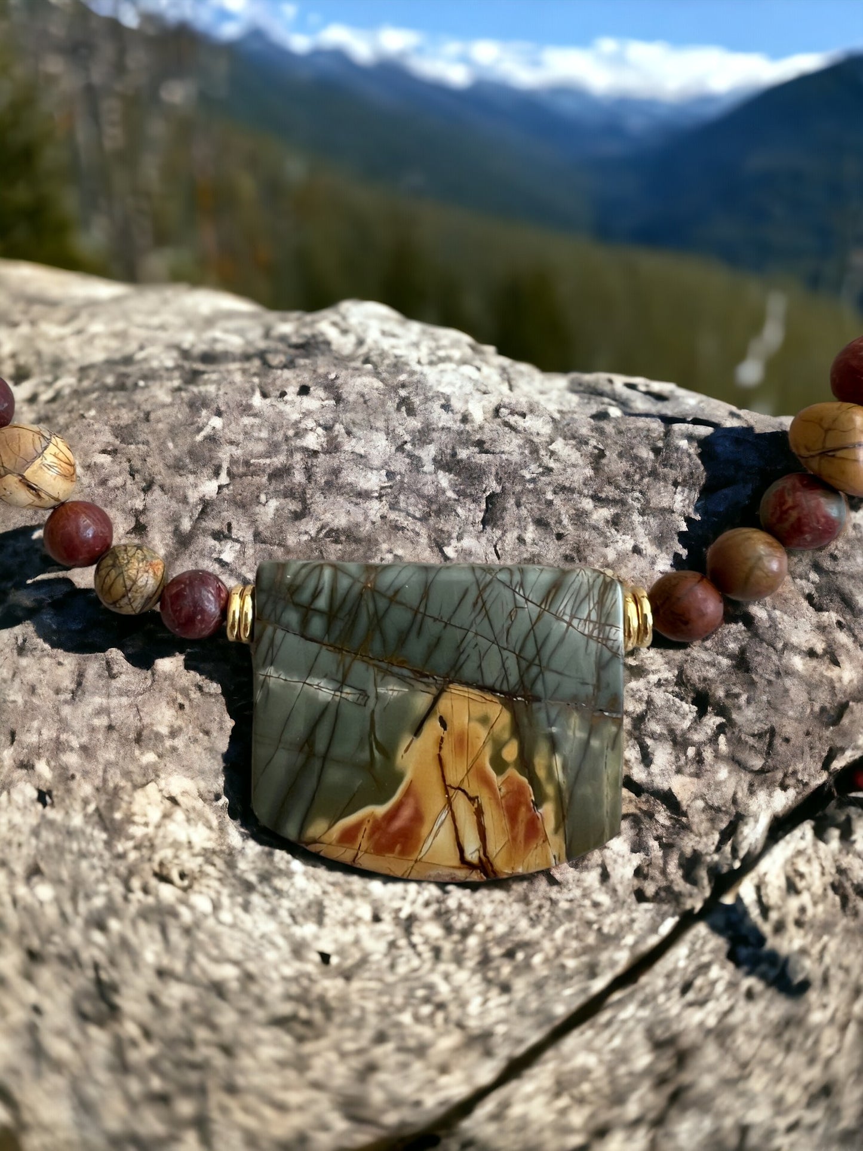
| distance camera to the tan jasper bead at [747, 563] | 10.1 centimetres |
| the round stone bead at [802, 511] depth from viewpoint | 10.3 centimetres |
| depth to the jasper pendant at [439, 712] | 9.6 centimetres |
